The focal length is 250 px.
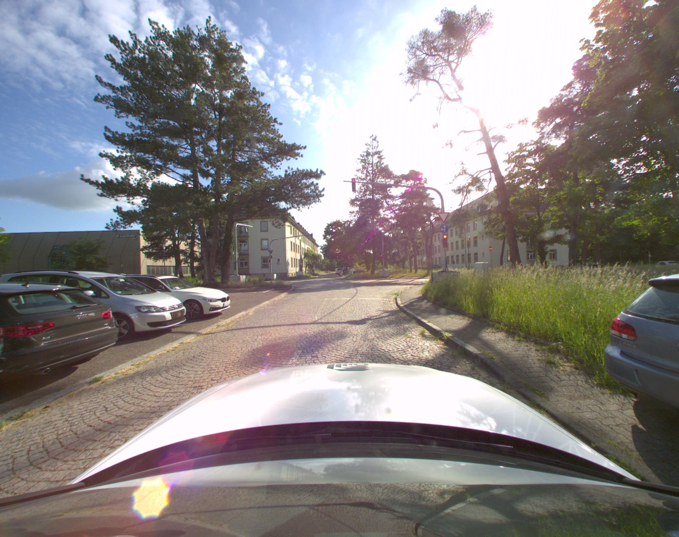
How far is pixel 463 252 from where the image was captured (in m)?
61.1

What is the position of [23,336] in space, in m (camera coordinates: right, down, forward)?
(-4.18, 0.89, 3.31)

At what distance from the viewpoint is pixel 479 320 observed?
6516 millimetres

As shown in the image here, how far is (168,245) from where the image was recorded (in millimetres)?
42068

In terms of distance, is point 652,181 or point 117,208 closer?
point 117,208

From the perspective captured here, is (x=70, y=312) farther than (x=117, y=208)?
No

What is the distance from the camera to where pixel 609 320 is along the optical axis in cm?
275

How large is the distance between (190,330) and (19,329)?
3.82 meters

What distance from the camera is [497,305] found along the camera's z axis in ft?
20.9

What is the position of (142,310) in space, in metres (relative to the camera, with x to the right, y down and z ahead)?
(-4.80, 1.03, 6.04)

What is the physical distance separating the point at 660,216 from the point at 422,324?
18035mm

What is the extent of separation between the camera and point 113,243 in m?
49.5

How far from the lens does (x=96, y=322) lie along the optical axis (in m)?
4.09

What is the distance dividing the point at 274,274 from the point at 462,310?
3519cm

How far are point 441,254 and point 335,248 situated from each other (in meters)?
35.4

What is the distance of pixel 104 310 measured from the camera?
13.9 ft

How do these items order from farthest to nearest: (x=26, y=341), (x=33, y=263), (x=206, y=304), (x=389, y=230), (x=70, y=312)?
(x=33, y=263), (x=389, y=230), (x=206, y=304), (x=70, y=312), (x=26, y=341)

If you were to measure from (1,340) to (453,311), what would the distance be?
29.9ft

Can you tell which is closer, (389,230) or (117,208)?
(117,208)

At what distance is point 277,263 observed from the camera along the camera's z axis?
49.4 m

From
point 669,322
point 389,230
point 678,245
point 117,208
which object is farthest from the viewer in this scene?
point 389,230

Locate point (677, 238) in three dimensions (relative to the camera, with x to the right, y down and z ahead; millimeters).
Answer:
(20783, -1737, 15828)

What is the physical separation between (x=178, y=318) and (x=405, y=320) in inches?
250
